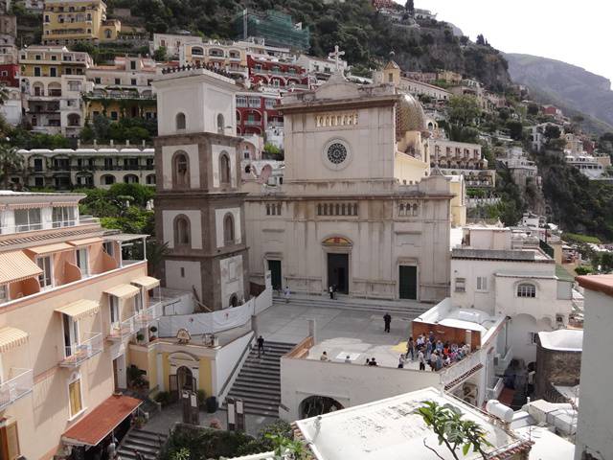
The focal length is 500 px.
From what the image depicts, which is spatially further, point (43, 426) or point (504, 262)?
point (504, 262)

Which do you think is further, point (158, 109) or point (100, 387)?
point (158, 109)

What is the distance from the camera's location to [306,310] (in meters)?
29.0

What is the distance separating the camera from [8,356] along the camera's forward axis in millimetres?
14648

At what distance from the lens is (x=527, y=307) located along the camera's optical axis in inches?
967

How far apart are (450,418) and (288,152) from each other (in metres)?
24.9

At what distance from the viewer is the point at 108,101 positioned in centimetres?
6925

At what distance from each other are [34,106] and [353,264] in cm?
5922

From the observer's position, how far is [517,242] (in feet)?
93.5

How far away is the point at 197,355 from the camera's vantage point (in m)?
21.2

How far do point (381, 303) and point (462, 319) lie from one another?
652 centimetres

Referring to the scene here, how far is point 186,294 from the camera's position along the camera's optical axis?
2553 centimetres

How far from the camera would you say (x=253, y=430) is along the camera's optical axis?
18.9 m

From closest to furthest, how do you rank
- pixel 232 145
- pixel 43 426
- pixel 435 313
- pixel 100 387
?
pixel 43 426, pixel 100 387, pixel 435 313, pixel 232 145

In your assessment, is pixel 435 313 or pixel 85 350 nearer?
pixel 85 350

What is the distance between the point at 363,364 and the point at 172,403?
8.67 m

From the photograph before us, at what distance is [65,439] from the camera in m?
17.0

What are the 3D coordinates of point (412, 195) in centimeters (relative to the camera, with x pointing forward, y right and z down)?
(2877, 608, -195)

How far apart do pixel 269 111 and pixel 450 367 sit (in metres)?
60.4

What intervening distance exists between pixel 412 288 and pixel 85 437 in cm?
1872

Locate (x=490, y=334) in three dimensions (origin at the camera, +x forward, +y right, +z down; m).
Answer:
(21.92, 8.07, 4.59)

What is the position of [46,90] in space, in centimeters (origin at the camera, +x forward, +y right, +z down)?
(7181, -3728, -1998)

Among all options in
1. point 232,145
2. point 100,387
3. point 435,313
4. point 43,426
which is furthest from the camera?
point 232,145
